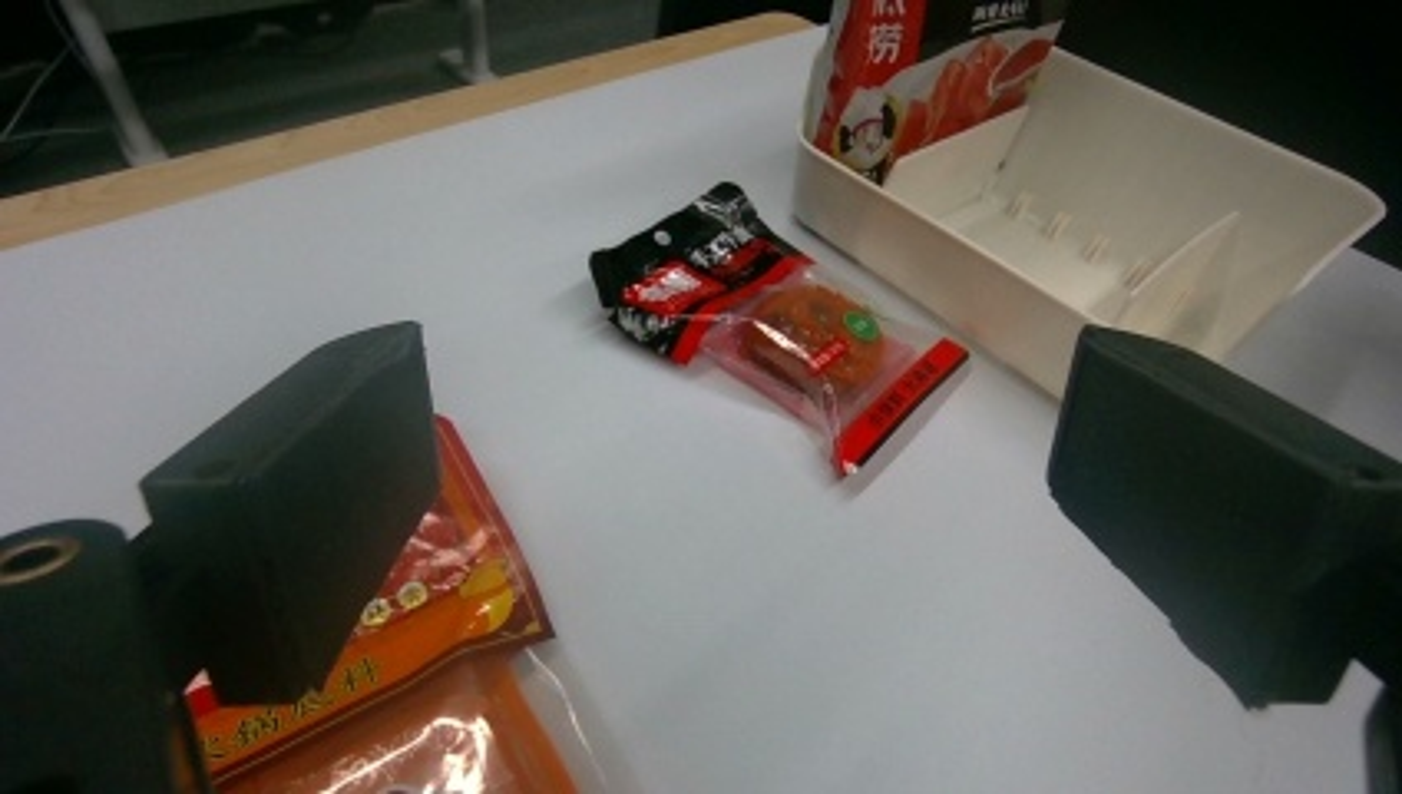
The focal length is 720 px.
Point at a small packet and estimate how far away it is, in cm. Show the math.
Pixel: (712, 289)
Endpoints: (641, 233), (906, 420)
Apparent size = sqrt((906 - 641)**2 + (420 - 233)**2) = 324 px
Actual size ~ 15.4 cm
Distance from the camera = focal length * actual size / apparent size = 720 * 15.4 / 324 = 34.2 cm
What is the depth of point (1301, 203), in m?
0.332
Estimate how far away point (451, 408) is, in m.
0.284
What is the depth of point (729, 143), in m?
0.458
